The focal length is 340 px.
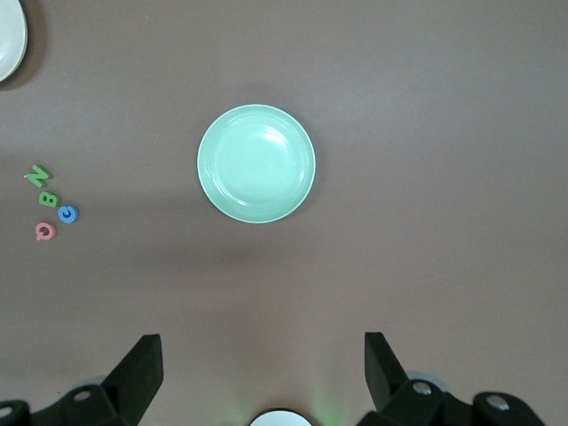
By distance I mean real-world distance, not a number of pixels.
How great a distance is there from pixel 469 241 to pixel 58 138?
75.5 cm

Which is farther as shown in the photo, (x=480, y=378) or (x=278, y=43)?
(x=480, y=378)

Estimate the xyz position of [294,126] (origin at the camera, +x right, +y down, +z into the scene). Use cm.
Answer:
(1.4, -14.6, 57.2)

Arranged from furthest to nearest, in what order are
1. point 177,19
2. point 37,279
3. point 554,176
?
point 37,279 > point 554,176 > point 177,19

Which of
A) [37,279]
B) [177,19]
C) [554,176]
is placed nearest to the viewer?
[177,19]

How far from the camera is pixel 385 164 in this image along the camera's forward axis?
1.951ft

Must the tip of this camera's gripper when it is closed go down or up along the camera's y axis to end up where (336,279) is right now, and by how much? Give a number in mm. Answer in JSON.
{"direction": "down", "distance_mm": 61}

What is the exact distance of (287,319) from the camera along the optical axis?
0.661 meters

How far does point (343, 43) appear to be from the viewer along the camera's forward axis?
55.6cm

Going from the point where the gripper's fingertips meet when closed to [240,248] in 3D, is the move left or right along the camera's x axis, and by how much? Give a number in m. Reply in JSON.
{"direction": "left", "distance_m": 0.072}

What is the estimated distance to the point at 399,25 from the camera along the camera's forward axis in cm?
54.8

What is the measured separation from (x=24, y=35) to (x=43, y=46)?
0.084 ft

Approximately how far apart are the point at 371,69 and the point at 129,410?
0.574 meters

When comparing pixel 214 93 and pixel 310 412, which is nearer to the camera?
pixel 214 93

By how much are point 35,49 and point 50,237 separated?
32.5 cm

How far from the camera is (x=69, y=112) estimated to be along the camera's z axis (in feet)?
1.927

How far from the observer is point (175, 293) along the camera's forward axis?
0.654 meters

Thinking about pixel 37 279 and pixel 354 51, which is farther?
pixel 37 279

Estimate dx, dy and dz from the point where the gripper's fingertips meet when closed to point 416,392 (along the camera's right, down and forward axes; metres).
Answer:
(0.050, -0.007, -0.063)

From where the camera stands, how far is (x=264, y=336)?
66.9 cm

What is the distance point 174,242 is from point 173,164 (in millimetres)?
143

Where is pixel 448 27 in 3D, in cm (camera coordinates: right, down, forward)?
(26.2, -30.2, 54.7)

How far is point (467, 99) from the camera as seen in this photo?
0.569 meters

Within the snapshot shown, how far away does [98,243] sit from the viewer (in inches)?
25.06

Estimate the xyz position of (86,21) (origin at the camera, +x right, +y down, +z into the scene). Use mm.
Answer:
(-327, -316, 558)

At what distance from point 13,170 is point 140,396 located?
66.7 cm

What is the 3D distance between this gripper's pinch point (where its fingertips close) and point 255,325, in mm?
527
